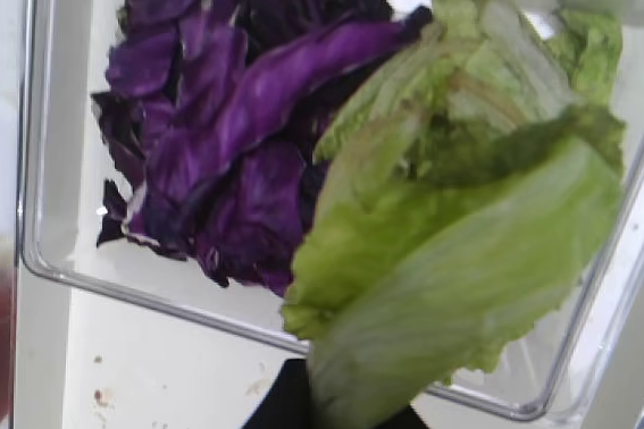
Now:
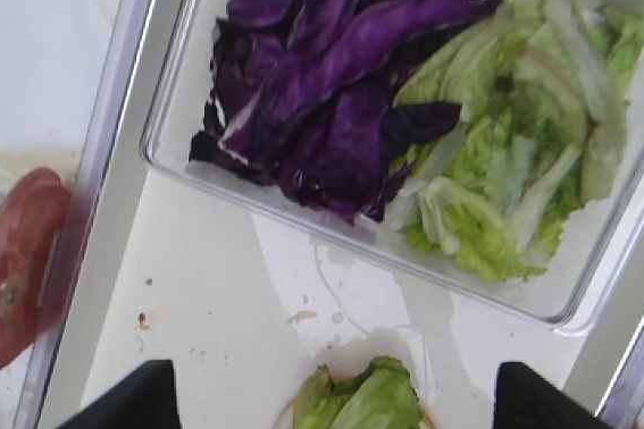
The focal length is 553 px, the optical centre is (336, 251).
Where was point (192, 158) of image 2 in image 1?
[102, 241]
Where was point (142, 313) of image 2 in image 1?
[97, 391]
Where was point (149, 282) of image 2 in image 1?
[98, 359]
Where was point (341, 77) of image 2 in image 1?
[239, 144]
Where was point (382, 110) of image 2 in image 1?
[298, 171]
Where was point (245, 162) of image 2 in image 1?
[156, 243]
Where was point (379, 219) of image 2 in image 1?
hidden
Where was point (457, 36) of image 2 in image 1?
[376, 72]
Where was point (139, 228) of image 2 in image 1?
[76, 306]
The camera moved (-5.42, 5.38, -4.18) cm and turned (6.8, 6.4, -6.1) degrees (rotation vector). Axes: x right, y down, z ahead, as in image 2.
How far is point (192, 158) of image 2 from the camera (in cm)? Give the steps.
Match in image 1: (102, 241)
Lens distortion: small
Corrected for the turn = (102, 241) rotated by (-6.8, -6.4, 6.1) degrees = (24, 278)
Parallax in x = 24 - 192 = -168 px
Pixels from centre = 24 - 336 = -312 px
Depth = (focal length × move right - pixels from centre × move ahead) / parallax = (553 × (-5.42) - (-312) × (-4.18)) / (-168) = (-2997.26 - 1304.16) / (-168) = -4301.42 / (-168) = 25.6 cm
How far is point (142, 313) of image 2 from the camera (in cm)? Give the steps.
Match in image 1: (97, 391)
Lens distortion: small
Corrected for the turn = (97, 391) rotated by (-6.8, -6.4, 6.1) degrees = (-10, 441)
Parallax in x = -10 - 142 = -152 px
Pixels from centre = -10 - 336 = -346 px
Depth = (focal length × move right - pixels from centre × move ahead) / parallax = (553 × (-5.42) - (-346) × (-4.18)) / (-152) = (-2997.26 - 1446.28) / (-152) = -4443.54 / (-152) = 29.2 cm
